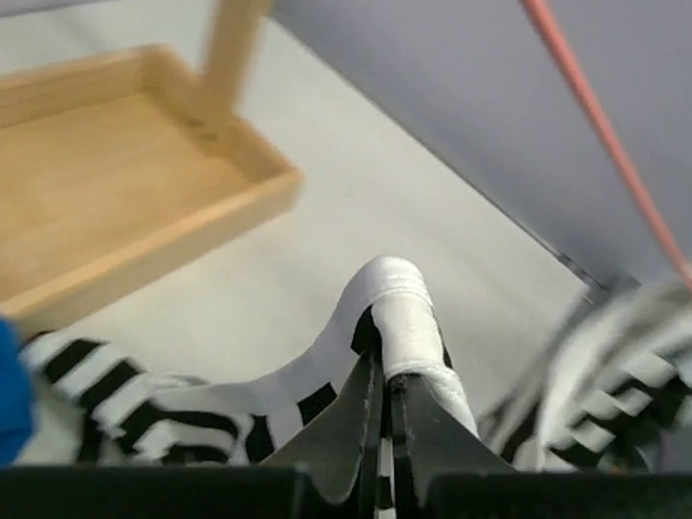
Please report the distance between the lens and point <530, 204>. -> 85.9 cm
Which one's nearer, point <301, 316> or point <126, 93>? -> point <301, 316>
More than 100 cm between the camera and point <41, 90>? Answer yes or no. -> no
